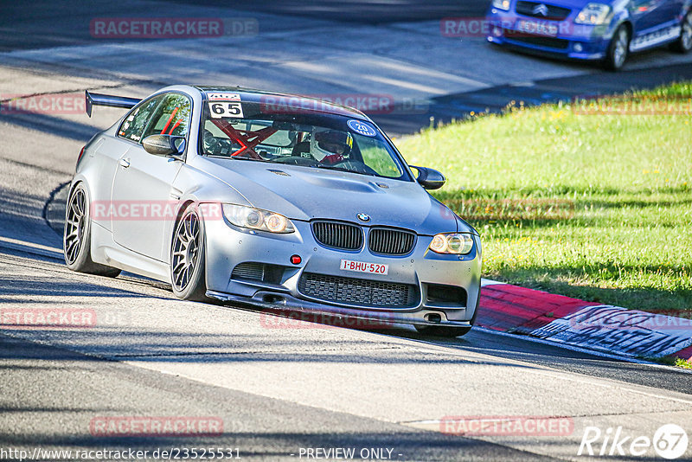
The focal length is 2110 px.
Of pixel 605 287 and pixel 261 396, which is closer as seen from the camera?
pixel 261 396

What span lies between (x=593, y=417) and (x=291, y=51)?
1307 inches

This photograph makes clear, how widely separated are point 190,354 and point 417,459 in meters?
2.82

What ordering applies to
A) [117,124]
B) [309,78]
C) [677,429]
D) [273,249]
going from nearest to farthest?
[677,429]
[273,249]
[117,124]
[309,78]

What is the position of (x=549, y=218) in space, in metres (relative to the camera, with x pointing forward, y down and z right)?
(25.34, -0.15, 2.45)

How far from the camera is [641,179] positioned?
29031 millimetres

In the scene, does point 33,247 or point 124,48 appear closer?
point 33,247

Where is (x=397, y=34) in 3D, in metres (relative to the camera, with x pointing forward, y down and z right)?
(49.72, -4.65, 1.22)

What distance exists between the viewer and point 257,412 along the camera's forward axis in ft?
33.0

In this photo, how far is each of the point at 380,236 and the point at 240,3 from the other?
41736mm

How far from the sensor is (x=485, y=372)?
12.6m

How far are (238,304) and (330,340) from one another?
1.93m

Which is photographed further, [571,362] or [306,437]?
[571,362]

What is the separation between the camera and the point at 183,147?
52.7ft

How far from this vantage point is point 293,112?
17.0m

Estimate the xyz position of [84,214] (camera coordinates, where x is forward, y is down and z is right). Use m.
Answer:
(17.67, -0.13, -2.20)

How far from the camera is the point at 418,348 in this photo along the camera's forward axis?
13.6 metres

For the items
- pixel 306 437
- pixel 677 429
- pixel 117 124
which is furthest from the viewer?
pixel 117 124

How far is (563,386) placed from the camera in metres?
12.6

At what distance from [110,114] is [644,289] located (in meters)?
15.5

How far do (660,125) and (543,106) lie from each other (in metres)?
2.74

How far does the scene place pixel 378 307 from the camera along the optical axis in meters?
14.6

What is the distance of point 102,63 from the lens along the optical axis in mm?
38812
